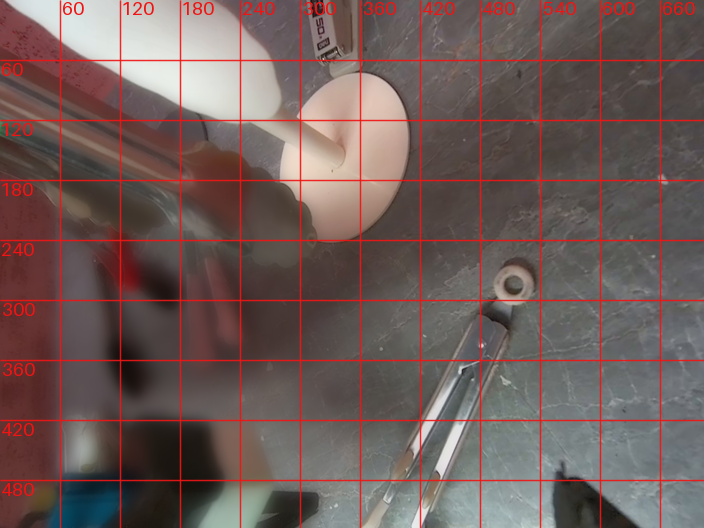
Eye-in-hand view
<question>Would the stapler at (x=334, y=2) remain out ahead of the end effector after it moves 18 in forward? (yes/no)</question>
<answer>no</answer>
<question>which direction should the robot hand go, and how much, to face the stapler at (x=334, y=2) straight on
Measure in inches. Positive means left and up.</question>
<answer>[+0.9, +5.4]</answer>
